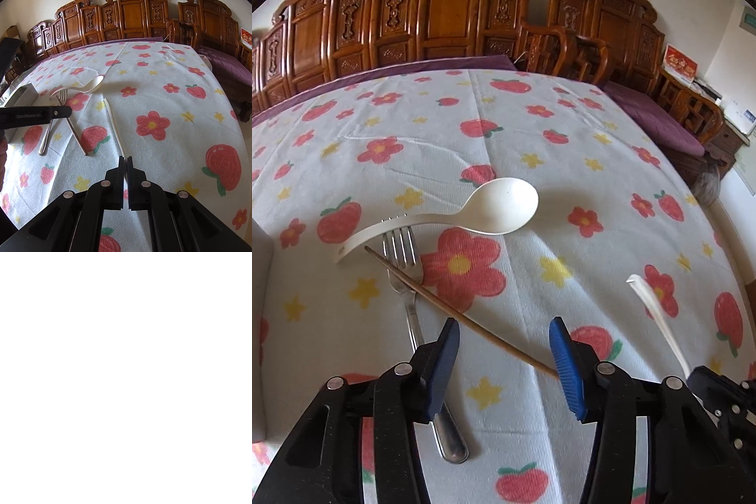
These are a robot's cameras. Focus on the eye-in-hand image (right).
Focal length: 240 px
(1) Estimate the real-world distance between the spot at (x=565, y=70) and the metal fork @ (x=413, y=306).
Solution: 68.1 cm
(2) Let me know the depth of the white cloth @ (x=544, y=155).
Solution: 26.0 cm
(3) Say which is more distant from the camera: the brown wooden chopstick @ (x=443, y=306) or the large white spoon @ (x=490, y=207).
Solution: the large white spoon
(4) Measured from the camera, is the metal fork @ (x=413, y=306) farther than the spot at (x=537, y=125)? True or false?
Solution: false
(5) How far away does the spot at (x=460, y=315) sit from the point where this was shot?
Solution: 15.5 cm
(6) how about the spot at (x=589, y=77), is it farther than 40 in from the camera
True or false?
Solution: false
